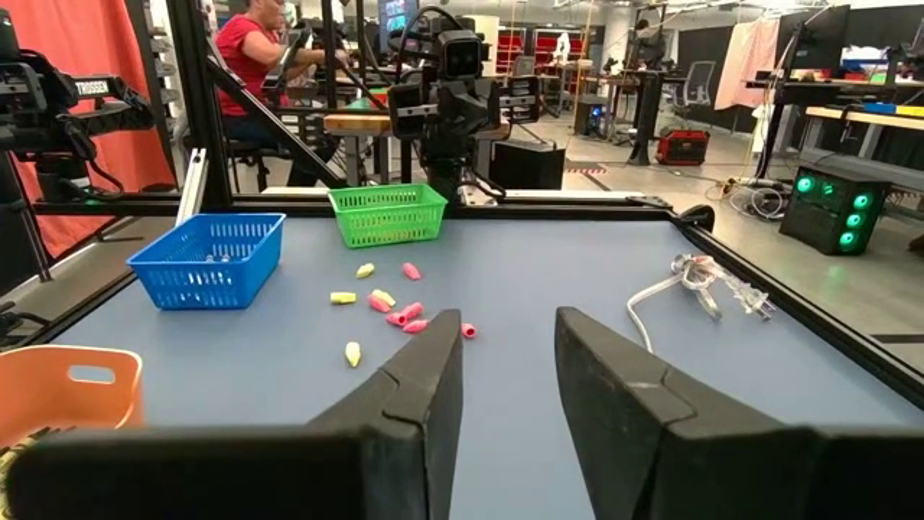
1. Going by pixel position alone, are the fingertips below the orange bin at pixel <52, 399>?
No.
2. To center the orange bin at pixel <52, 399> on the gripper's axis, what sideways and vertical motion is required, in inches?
Move the gripper 11.0 inches to the left and 5.4 inches down.
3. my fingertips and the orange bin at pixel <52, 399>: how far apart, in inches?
It measures 13.7 inches.
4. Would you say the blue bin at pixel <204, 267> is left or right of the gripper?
The answer is left.
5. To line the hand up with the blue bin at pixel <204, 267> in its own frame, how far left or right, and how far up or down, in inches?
The sideways and vertical offset from the gripper's axis to the blue bin at pixel <204, 267> is 10.0 inches to the left and 4.3 inches down.
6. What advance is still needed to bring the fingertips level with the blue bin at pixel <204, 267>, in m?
0.315 meters from the fingertips.
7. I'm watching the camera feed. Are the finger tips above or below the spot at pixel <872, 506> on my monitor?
The finger tips appear above the spot at pixel <872, 506> in the photo.
